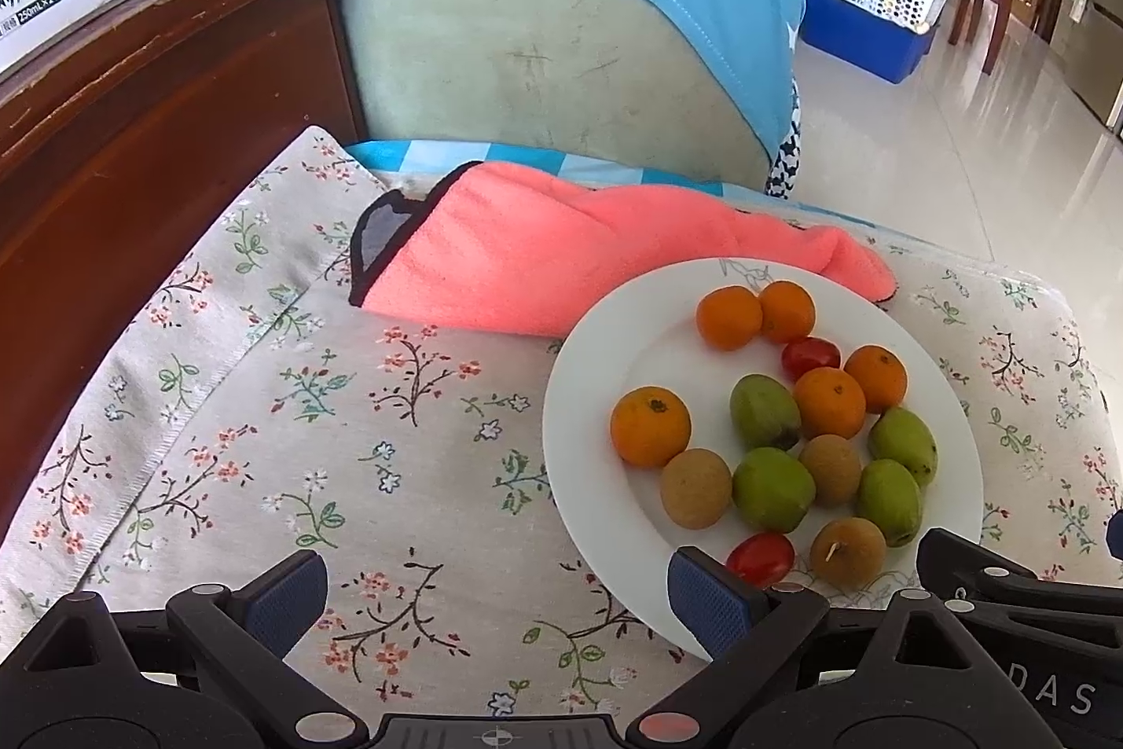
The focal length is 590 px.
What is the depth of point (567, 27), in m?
0.32
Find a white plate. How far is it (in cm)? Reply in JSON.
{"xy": [640, 338], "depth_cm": 26.1}
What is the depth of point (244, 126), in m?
0.31
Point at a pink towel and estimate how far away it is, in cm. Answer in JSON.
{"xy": [508, 249], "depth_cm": 28.5}
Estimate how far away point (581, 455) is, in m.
0.23
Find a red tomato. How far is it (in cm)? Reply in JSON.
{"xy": [762, 558], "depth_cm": 18.9}
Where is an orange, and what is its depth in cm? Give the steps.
Location: (648, 420)
Edge pixels: (610, 427), (691, 427)
Span in the image = 691 - 610 = 81 px
Real span ~ 3.1 cm
Distance = focal length * real span / span in the image = 590 * 3.1 / 81 = 22.6 cm
